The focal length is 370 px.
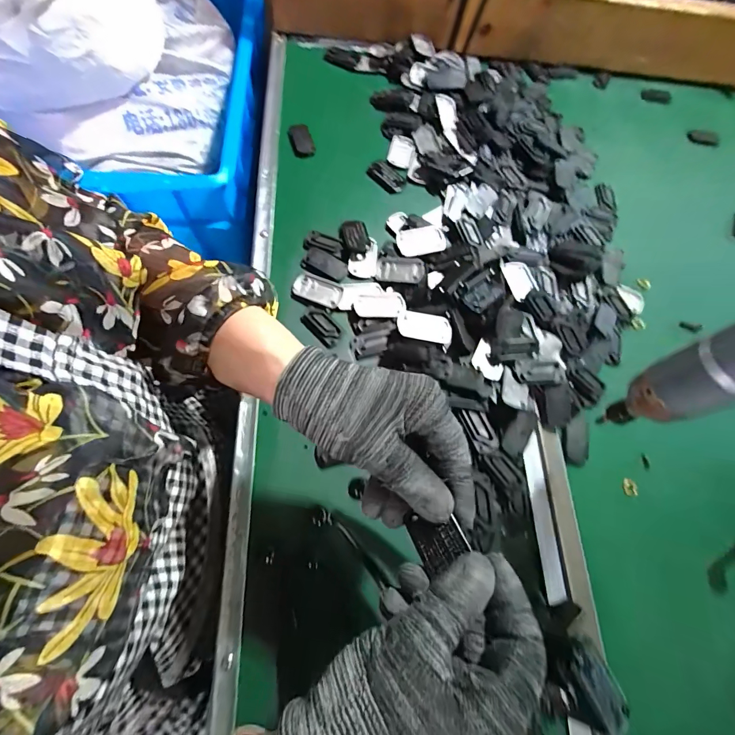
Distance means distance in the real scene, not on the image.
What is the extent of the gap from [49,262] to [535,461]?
0.388 metres

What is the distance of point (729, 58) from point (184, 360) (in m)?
0.892

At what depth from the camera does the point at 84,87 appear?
17.31 inches

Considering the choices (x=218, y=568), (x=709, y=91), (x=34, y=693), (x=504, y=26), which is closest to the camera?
(x=34, y=693)

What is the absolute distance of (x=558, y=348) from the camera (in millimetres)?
378

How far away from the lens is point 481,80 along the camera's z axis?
1.700 feet

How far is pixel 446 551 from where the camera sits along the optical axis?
8.07 inches

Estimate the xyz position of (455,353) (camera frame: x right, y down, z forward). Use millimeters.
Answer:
(87, -14, 365)

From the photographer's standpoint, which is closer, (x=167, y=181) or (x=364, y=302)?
(x=364, y=302)

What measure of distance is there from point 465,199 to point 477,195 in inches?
0.57

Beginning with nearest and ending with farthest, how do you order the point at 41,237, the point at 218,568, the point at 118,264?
the point at 41,237
the point at 118,264
the point at 218,568

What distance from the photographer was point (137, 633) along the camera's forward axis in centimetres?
21.5

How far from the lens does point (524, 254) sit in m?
0.413

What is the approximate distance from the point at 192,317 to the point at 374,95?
458mm

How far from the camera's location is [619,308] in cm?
42.1

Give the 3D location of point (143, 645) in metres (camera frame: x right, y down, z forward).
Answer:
(-0.134, 0.166, 0.220)

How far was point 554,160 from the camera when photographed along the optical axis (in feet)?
1.540

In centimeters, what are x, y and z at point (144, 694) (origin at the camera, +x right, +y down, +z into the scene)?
(-17.2, 25.2, 28.4)

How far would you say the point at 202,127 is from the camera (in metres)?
0.523

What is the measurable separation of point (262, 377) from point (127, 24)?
51.9cm

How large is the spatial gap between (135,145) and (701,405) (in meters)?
0.675

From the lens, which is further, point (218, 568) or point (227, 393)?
point (227, 393)

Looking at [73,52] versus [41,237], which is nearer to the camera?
[41,237]
